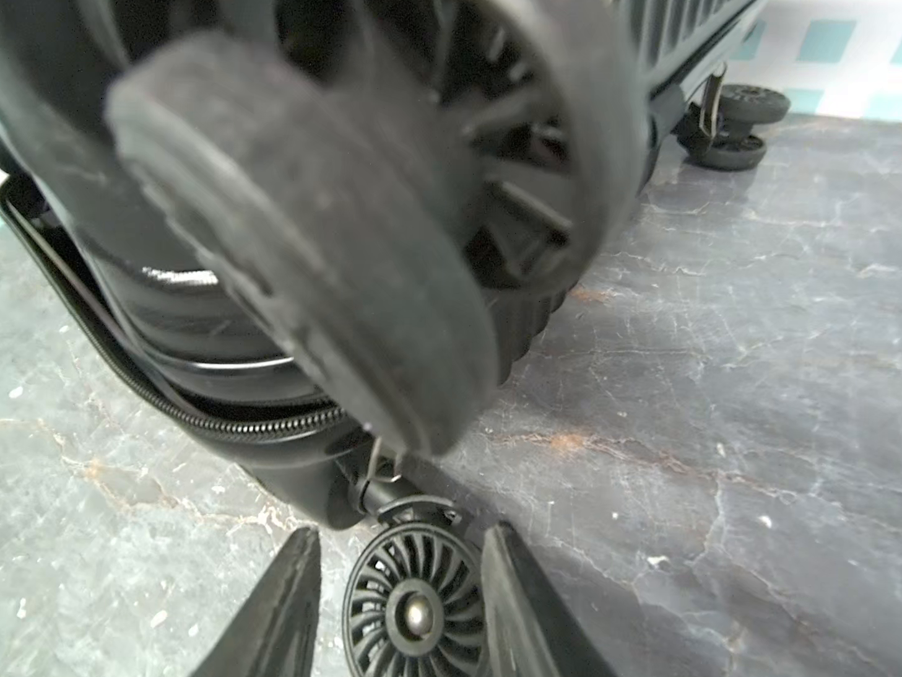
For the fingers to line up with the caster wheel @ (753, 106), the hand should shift 10 in right.
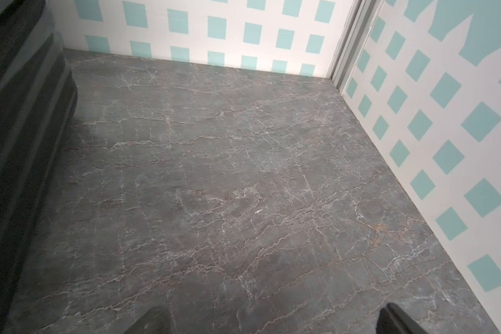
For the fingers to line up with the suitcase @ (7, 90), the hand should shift 7 in left.
